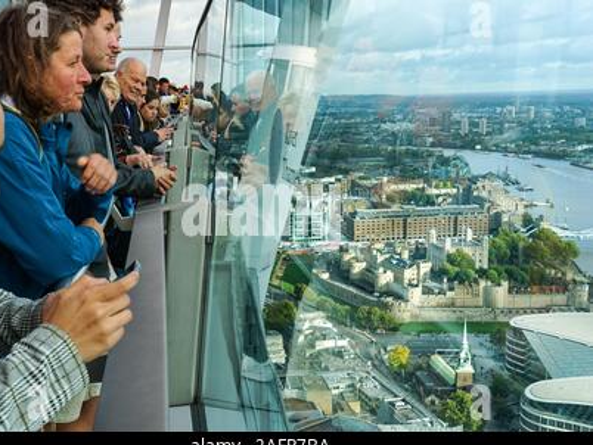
> Depth to the person leaning on railing at 39,170, please. Tell me briefly.
The depth of the person leaning on railing at 39,170 is 2.89 m.
